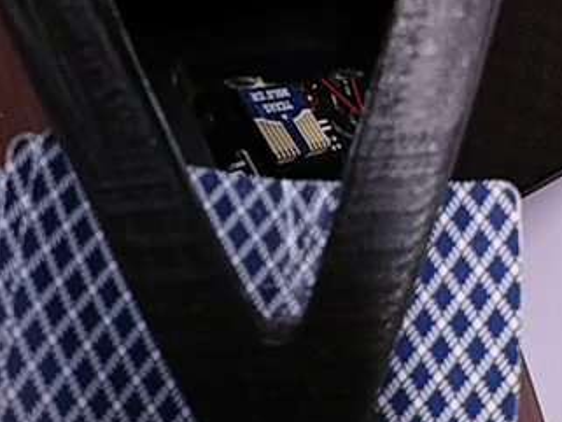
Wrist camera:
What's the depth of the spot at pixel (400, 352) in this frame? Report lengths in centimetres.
Roughly 6.5cm from the viewpoint.
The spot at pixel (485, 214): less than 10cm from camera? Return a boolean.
True
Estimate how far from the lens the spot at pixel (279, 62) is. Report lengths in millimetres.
Depth: 99mm.
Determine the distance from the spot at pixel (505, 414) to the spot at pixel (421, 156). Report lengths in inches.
Best guess: 1.2in.
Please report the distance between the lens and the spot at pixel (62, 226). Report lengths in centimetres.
Somewhere near 6.1cm.
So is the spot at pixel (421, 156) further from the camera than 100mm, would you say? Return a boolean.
False
